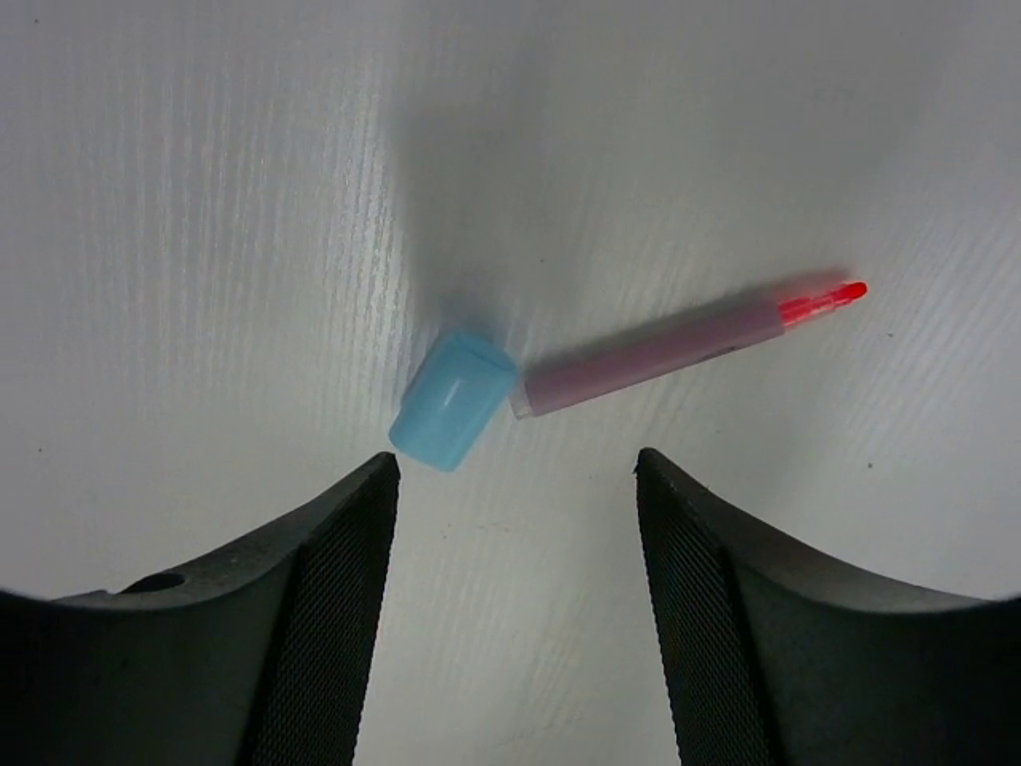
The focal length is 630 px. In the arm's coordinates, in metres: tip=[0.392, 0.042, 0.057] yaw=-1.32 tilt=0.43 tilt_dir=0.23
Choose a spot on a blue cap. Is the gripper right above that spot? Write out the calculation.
Blue cap: pixel (466, 375)
Going straight down, the gripper lands at: (512, 397)
Error right in the image ≈ -0.013 m
Error up in the image ≈ 0.007 m
Image right, in the arm's axes = (cos(yaw), sin(yaw)) = (cos(-1.32), sin(-1.32)) = (0.248, -0.969)
Image up, in the arm's axes = (-sin(yaw), cos(yaw)) = (0.969, 0.248)
Move = error right × image right + error up × image up = -0.013 × (0.248, -0.969) + 0.007 × (0.969, 0.248) = (0.004, 0.014) m
Goal = tip + move = (0.392, 0.042) + (0.004, 0.014) = (0.396, 0.056) m
Distance to move = √(0.004² + 0.014²) = 0.015 m
Lined up (within 0.02 m)? 0.015 < 0.02, so yes
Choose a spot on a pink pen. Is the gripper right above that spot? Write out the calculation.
Pink pen: pixel (760, 318)
Going straight down, the gripper lands at: (512, 397)
Error right in the image ≈ 0.071 m
Error up in the image ≈ 0.021 m
Image right, in the arm's axes = (cos(yaw), sin(yaw)) = (cos(-1.32), sin(-1.32)) = (0.248, -0.969)
Image up, in the arm's axes = (-sin(yaw), cos(yaw)) = (0.969, 0.248)
Move = error right × image right + error up × image up = 0.071 × (0.248, -0.969) + 0.021 × (0.969, 0.248) = (0.038, -0.064) m
Goal = tip + move = (0.392, 0.042) + (0.038, -0.064) = (0.430, -0.022) m
Distance to move = √(0.038² + (-0.064)²) = 0.074 m
Lined up (within 0.02 m)? 0.074 ≥ 0.02, so no
